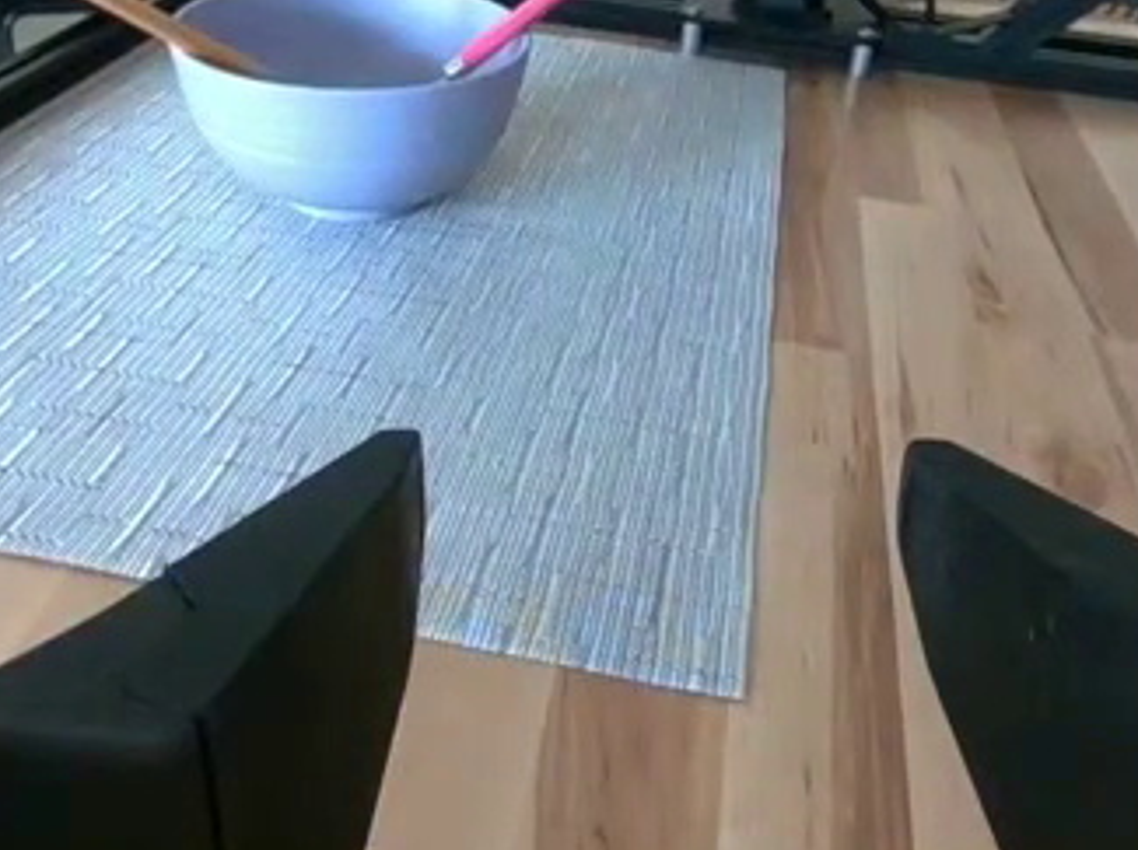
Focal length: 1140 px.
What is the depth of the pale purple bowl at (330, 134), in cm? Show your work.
Physical size ≈ 13.2 cm
Edges: (183, 96), (516, 96)
Size in the image = 516 − 183 = 333 px
Distance = focal length × physical size / size in the image = 1140 × 13.2 / 333 = 45.2 cm
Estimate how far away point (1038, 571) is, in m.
0.081
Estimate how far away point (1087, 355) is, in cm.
44.6
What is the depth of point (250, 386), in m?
0.384
